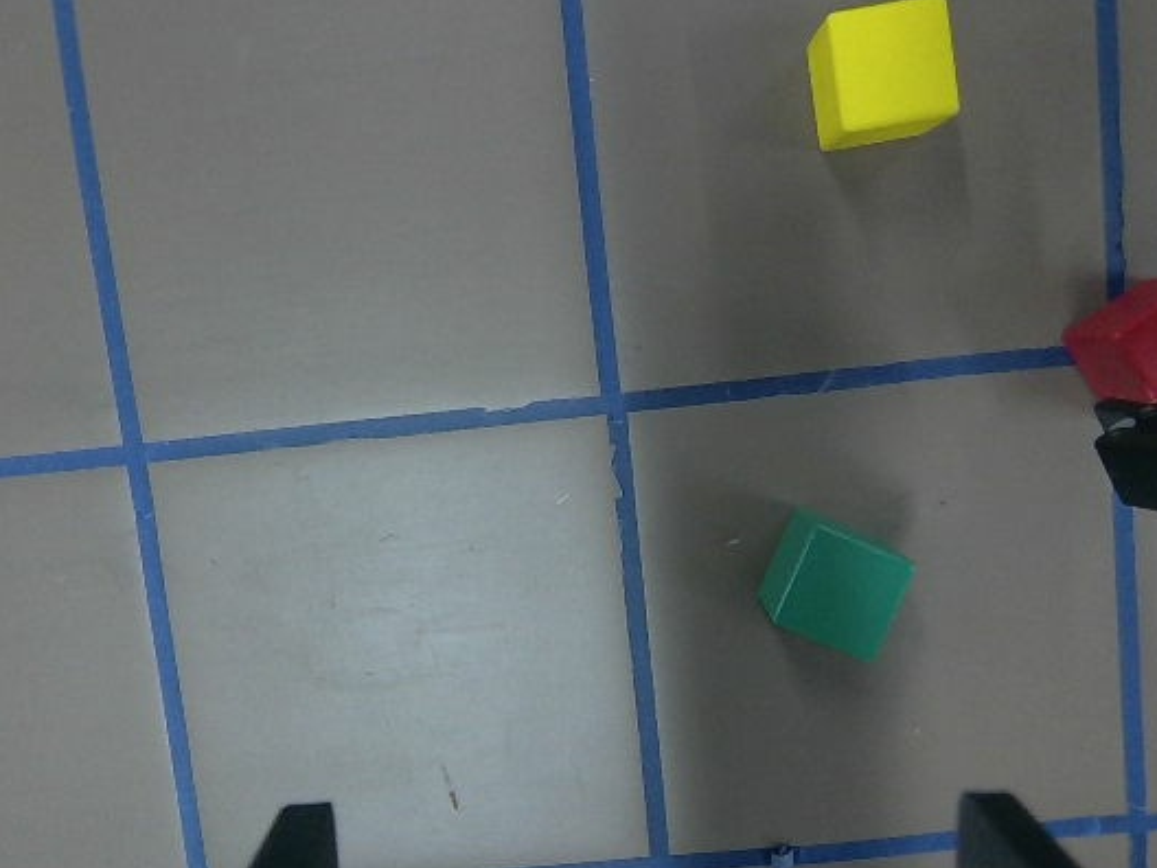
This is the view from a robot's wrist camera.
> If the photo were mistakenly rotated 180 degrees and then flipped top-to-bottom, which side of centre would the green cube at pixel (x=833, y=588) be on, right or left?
left
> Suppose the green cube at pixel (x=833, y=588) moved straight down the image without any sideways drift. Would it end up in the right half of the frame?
yes
